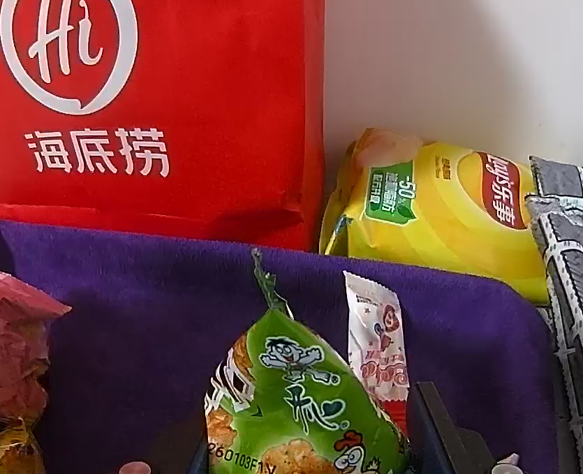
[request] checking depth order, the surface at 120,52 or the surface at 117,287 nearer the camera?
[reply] the surface at 120,52
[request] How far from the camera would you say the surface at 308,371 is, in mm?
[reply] approximately 89 millimetres
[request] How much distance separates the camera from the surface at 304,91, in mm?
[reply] approximately 167 millimetres
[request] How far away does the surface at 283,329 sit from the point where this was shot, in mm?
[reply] approximately 96 millimetres
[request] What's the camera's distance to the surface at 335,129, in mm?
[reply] approximately 304 millimetres
